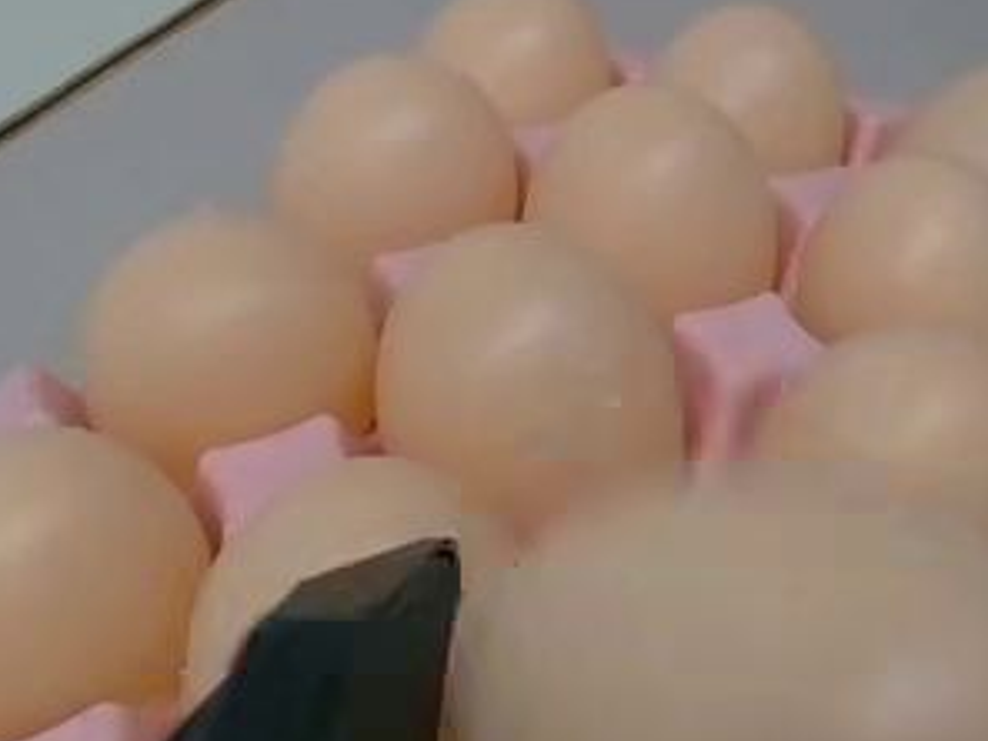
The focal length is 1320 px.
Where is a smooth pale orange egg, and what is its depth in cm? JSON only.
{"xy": [395, 155], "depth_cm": 19.4}
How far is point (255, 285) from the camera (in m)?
0.160
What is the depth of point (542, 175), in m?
0.192
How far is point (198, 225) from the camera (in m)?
0.165
